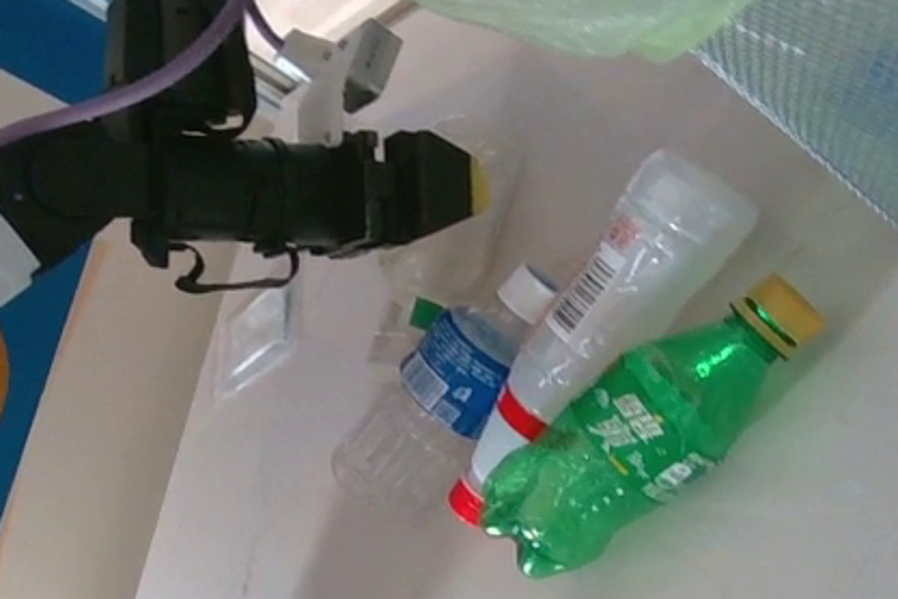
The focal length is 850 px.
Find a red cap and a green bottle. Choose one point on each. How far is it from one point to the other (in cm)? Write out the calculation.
Red cap: pixel (468, 505), depth ≈ 44.1 cm
Green bottle: pixel (668, 408), depth ≈ 33.7 cm
Offset in the image plane ≈ 8.1 cm
Depth offset = 44.1 − 33.7 = 10.4 cm
Distance = √(offset in the image plane² + depth offset²) = √(8.1² + 10.4²) = 13.2 cm
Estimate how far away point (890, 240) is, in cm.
33.7
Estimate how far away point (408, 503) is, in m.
0.524
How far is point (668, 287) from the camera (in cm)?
36.9
